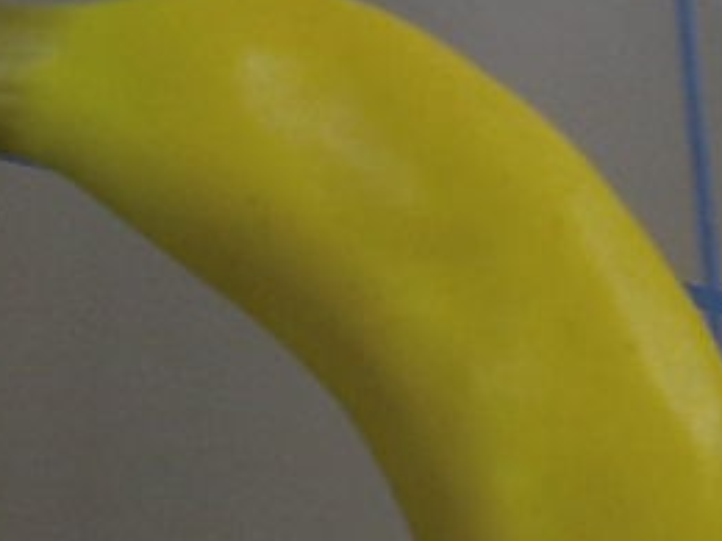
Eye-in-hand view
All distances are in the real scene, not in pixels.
If I drew a straight line from the spot at x=34, y=378 to the spot at x=362, y=101, how long would it be? Tell me briefly.
My estimate is 9.9 inches.
The spot at x=84, y=342 is how far from the camera? Tell me briefly.
Maybe 15.3 inches.
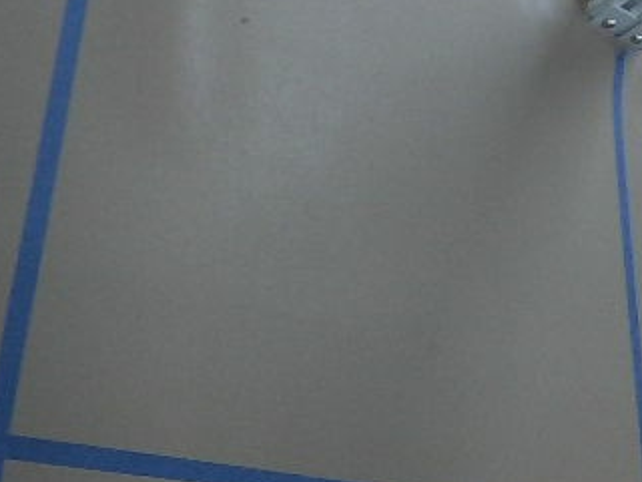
If I drew a straight line from the spot at x=468, y=474 to the spot at x=87, y=97, how long would it be? Tell me briefly.
My estimate is 10.9 inches.
The spot at x=21, y=356 is how far from the camera? Tell me briefly.
Maybe 15.5 inches.
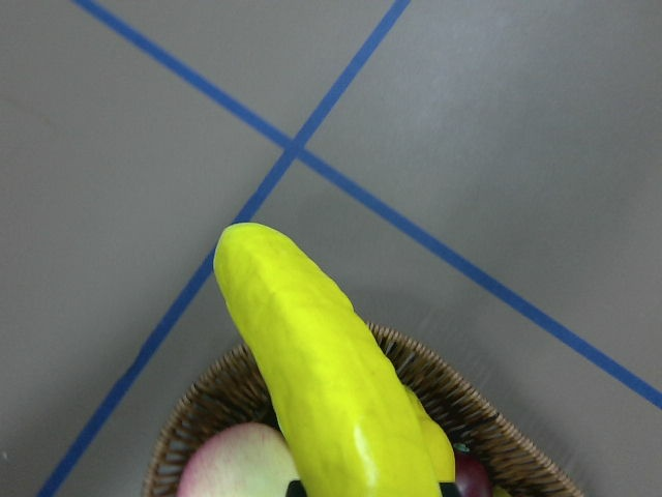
If I drew a straight line from the spot at x=115, y=105 to the spot at x=108, y=127, how long would it be? Tell me briefly.
My estimate is 0.7 inches.
The spot at x=235, y=303 is how far from the camera? Tell me briefly.
Maybe 7.3 inches.
